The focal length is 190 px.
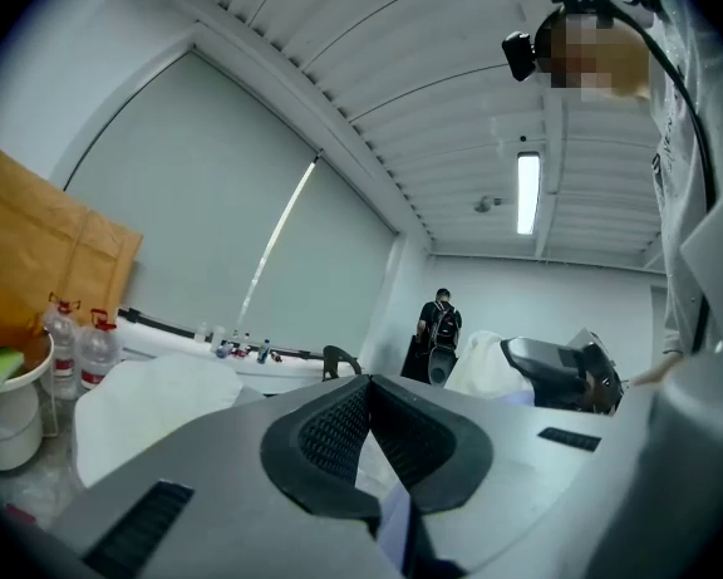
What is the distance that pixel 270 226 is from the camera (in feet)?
5.487

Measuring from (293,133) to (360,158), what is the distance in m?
0.831

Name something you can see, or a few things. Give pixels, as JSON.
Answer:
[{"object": "seat", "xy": [155, 397]}]

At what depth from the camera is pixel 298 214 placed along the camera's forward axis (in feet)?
6.116

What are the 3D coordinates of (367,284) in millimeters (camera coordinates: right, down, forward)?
(84, -75, 2830)

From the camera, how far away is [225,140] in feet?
3.881

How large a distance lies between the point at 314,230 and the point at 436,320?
1.868m

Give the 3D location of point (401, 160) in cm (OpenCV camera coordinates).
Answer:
(49.7, -165.3, 210.4)

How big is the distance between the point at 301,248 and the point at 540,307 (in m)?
3.655

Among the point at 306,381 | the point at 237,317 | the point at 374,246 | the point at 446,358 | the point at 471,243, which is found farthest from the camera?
the point at 471,243

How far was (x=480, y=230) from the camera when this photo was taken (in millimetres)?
2863

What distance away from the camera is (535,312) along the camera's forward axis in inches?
95.54

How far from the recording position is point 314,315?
219.1 cm

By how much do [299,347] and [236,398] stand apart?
1.239m

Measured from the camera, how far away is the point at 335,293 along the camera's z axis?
2388 millimetres

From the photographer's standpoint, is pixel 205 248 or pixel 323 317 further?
pixel 323 317

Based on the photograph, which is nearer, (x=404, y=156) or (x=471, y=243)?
(x=404, y=156)

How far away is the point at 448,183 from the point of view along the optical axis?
2.200 meters
